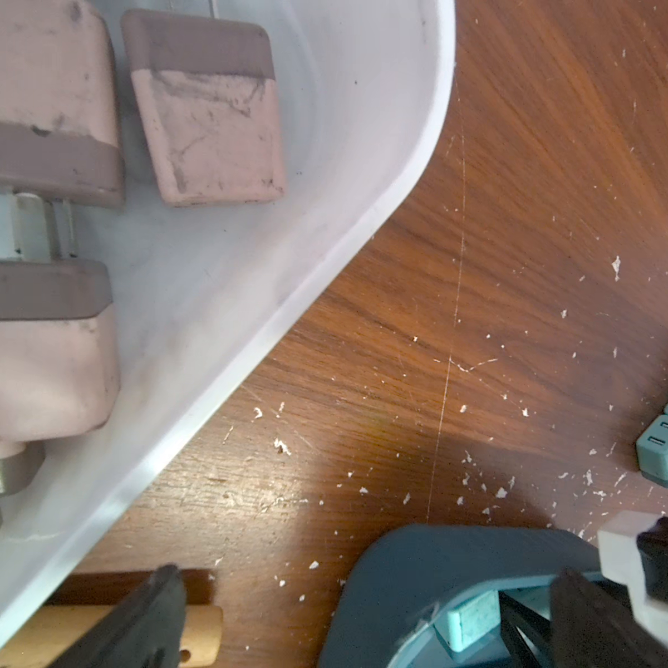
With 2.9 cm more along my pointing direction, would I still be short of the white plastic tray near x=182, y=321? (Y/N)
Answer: Y
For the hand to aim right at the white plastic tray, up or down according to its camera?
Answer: up
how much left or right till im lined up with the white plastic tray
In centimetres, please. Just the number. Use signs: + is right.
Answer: -6.9
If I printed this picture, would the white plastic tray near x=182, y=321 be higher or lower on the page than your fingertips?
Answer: higher
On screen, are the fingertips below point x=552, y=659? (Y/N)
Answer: N
